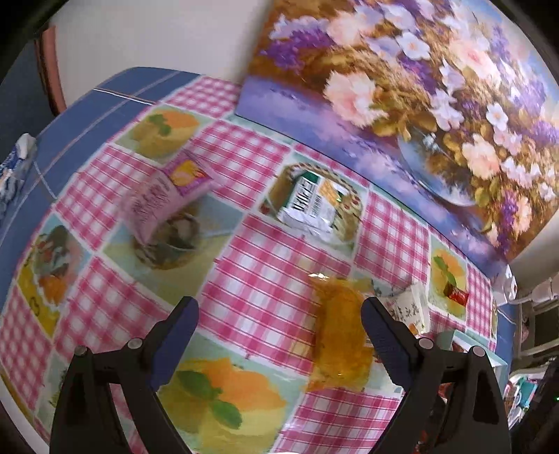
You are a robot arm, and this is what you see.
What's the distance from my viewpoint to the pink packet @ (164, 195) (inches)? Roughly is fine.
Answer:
7
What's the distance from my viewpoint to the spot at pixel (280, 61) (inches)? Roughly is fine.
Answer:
8
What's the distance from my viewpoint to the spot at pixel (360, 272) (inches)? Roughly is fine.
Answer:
9
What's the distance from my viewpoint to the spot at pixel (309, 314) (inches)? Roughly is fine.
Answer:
8
